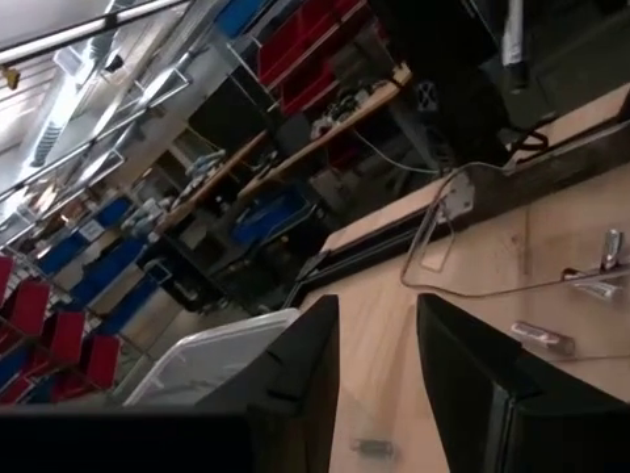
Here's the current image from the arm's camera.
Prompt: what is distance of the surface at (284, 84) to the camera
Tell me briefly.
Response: Around 351 cm.

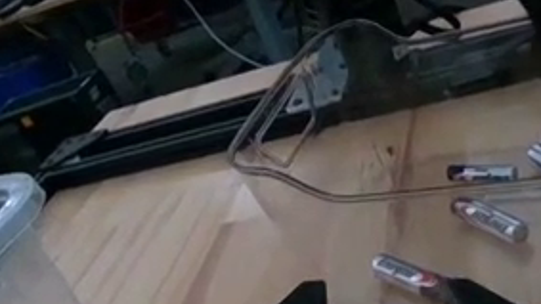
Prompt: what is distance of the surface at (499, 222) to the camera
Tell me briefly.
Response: Around 33 cm.

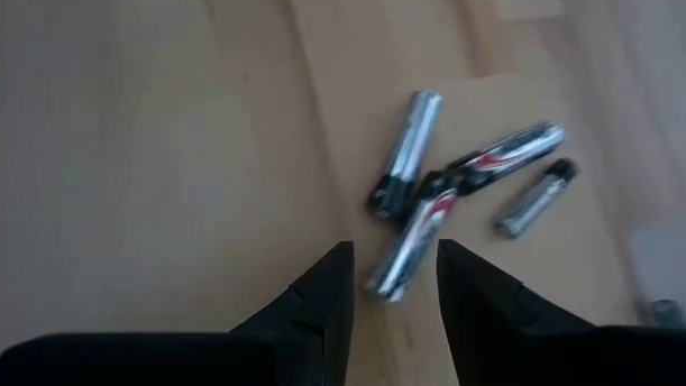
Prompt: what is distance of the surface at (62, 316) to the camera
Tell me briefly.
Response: Around 11 cm.

